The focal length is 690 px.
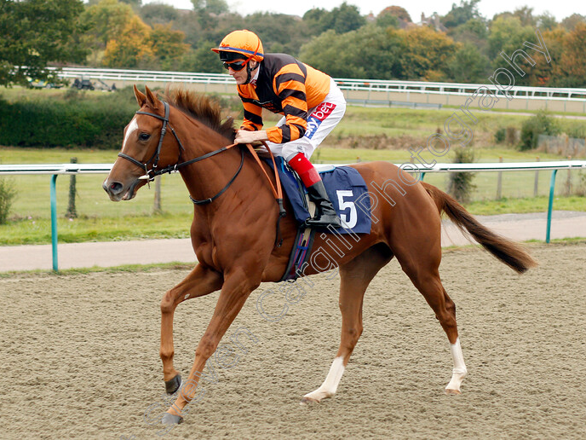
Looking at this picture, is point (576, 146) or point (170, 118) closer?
point (170, 118)

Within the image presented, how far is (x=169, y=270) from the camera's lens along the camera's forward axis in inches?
268

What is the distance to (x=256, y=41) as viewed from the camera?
358 centimetres

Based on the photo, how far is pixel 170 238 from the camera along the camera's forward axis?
831 cm

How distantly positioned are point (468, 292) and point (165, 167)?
3637mm

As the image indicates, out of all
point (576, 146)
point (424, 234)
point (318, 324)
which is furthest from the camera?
point (576, 146)

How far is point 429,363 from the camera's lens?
4.43m

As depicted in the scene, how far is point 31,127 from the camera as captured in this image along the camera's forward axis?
73.0 feet

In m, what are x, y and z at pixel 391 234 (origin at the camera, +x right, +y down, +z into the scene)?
(0.59, 0.09, 4.14)

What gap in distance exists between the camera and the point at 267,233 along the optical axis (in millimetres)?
3646

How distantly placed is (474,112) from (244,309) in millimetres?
23108

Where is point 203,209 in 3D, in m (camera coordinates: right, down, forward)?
(-0.47, -0.06, 3.60)

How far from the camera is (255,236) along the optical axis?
3591 millimetres

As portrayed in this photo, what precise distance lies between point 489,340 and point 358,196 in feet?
5.29

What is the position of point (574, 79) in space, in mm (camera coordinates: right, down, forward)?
(12051, -6003, 29859)

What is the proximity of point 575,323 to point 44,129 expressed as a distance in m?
20.2

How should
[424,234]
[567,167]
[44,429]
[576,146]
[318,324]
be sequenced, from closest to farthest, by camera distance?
[44,429]
[424,234]
[318,324]
[567,167]
[576,146]

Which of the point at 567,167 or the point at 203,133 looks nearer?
the point at 203,133

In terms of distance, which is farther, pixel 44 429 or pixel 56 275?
pixel 56 275

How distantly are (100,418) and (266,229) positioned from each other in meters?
1.27

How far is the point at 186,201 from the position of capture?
1148 cm

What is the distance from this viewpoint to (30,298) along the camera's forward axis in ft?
18.5

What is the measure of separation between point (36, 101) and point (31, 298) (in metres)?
19.0
